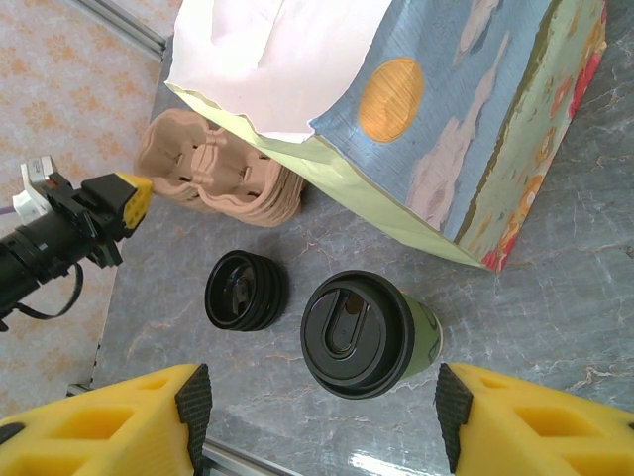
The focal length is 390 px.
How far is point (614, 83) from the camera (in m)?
0.311
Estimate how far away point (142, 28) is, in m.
0.824
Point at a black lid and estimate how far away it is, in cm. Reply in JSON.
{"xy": [358, 326], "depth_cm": 25.8}
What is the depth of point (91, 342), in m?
0.746
